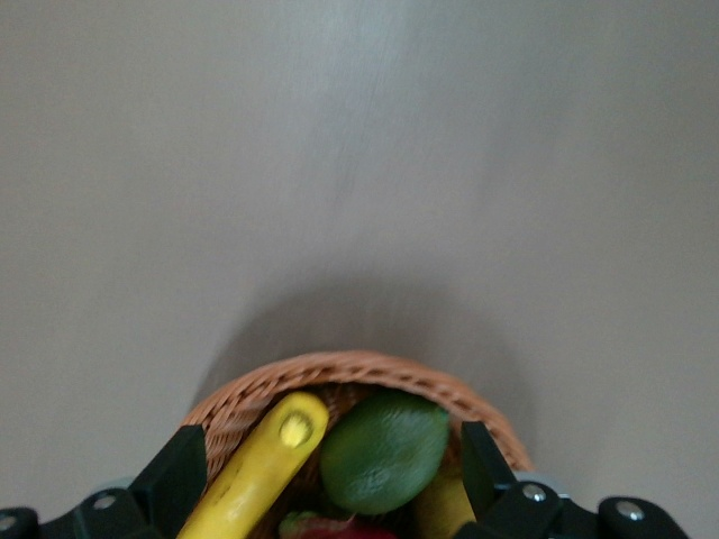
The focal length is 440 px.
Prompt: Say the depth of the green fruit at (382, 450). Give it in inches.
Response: I'd estimate 9.4 in.

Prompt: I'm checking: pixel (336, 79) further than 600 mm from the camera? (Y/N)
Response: N

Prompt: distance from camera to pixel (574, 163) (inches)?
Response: Somewhere near 11.8 in.

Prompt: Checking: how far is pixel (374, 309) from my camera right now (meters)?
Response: 0.308 m from the camera.

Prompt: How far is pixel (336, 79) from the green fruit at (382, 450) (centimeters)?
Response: It comes to 23.4 cm.

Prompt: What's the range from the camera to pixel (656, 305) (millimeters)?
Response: The camera is 315 mm from pixel (656, 305).

